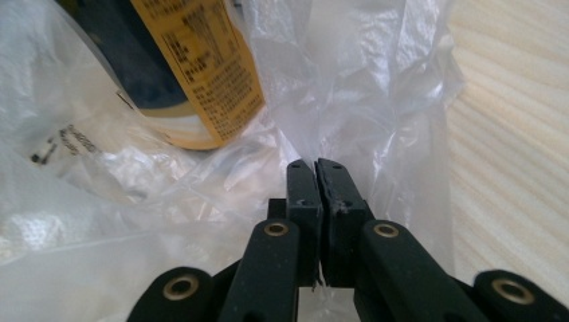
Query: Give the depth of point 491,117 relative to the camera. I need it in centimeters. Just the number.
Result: 12
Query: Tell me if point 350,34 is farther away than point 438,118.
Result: yes
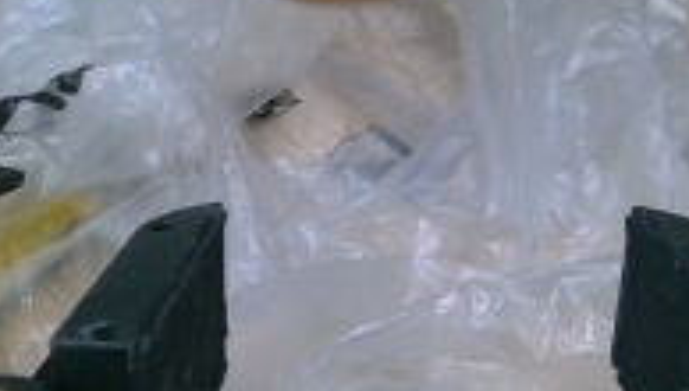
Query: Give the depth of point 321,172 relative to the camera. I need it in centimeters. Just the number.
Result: 23
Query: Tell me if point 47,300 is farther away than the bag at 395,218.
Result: no
